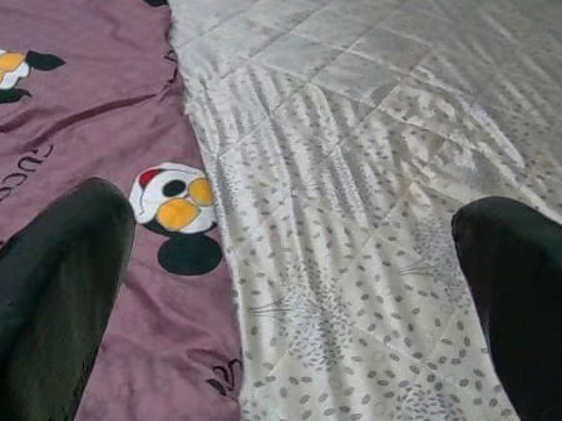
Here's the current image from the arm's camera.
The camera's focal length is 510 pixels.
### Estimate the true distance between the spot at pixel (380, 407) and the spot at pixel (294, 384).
67 mm

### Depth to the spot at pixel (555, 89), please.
711 mm

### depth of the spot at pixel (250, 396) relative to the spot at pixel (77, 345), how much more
320 mm

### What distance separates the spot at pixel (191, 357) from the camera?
377 mm

